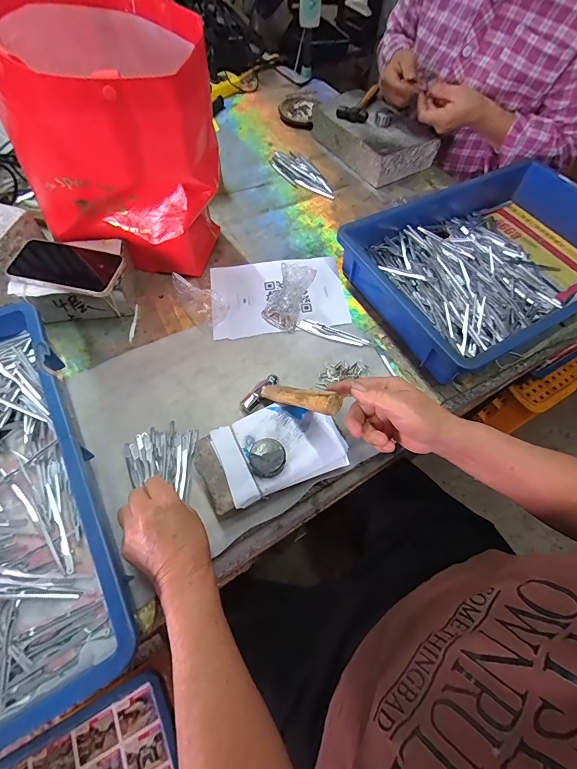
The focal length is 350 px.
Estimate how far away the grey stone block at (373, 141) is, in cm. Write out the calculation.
Edge pixels: (317, 105), (421, 171)
Actual size parallel to the image plane ≈ 26.6 cm
Size in the image = sqrt((421 - 317)^2 + (171 - 105)^2) = 123 px
Depth = focal length * actual size / size in the image = 350 * 26.6 / 123 = 75.7 cm
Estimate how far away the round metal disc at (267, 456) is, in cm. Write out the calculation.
Edge pixels: (267, 438), (267, 478)
Actual size parallel to the image plane ≈ 4.4 cm
Size in the image = 478 - 438 = 40 px
Depth = focal length * actual size / size in the image = 350 * 4.4 / 40 = 38.5 cm
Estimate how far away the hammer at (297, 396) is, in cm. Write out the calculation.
Edge pixels: (241, 400), (342, 403)
Actual size parallel to the image plane ≈ 11.6 cm
Size in the image = sqrt((342 - 241)^2 + (403 - 400)^2) = 101 px
Depth = focal length * actual size / size in the image = 350 * 11.6 / 101 = 40.2 cm
